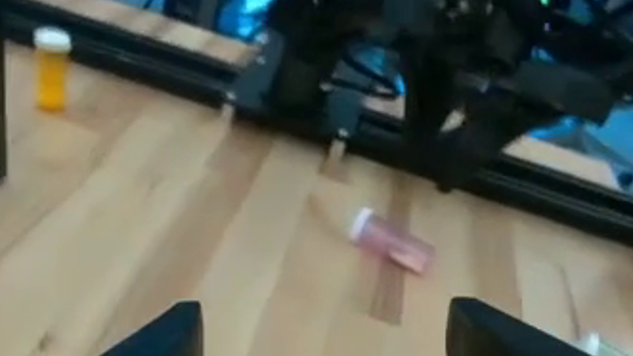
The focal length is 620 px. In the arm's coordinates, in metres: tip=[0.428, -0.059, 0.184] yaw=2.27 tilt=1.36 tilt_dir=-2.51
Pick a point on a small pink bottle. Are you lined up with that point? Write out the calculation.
Small pink bottle: pixel (379, 236)
Spot straight below the gripper: below the image
Gap right in the image ≈ 0.119 m
Gap up in the image ≈ 0.301 m
Image right, in the arm's axes = (cos(yaw), sin(yaw)) = (cos(2.27), sin(2.27)) = (-0.644, 0.765)
Image up, in the arm's axes = (-sin(yaw), cos(yaw)) = (-0.765, -0.644)
Move = gap right × image right + gap up × image up = 0.119 × (-0.644, 0.765) + 0.301 × (-0.765, -0.644) = (-0.307, -0.103) m
New position = tip + move = (0.428, -0.059) + (-0.307, -0.103) = (0.121, -0.162) m
Distance to move = √((-0.307)² + (-0.103)²) = 0.324 m
Lined up (within 0.02 m)? 0.324 ≥ 0.02, so no
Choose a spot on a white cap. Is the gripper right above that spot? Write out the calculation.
White cap: pixel (52, 39)
Spot straight below the gripper: below the image
Gap right in the image ≈ -0.156 m
Gap up in the image ≈ 0.406 m
Image right, in the arm's axes = (cos(yaw), sin(yaw)) = (cos(2.27), sin(2.27)) = (-0.644, 0.765)
Image up, in the arm's axes = (-sin(yaw), cos(yaw)) = (-0.765, -0.644)
Move = gap right × image right + gap up × image up = -0.156 × (-0.644, 0.765) + 0.406 × (-0.765, -0.644) = (-0.210, -0.381) m
New position = tip + move = (0.428, -0.059) + (-0.210, -0.381) = (0.218, -0.440) m
Distance to move = √((-0.210)² + (-0.381)²) = 0.435 m
Lined up (within 0.02 m)? 0.435 ≥ 0.02, so no
